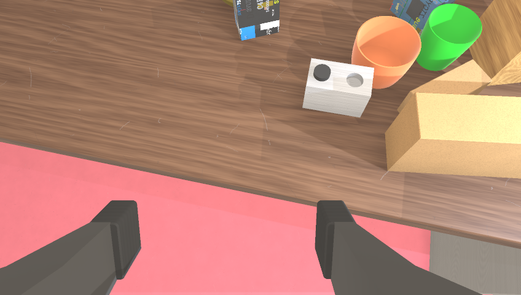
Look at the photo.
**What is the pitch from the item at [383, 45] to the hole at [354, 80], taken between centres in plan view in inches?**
3.0 inches

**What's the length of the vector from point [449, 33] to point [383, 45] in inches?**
3.7 inches

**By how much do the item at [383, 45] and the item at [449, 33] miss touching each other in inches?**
0.5 inches

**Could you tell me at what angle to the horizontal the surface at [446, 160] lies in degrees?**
90 degrees

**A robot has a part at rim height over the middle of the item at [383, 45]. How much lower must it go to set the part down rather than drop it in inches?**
2.2 inches

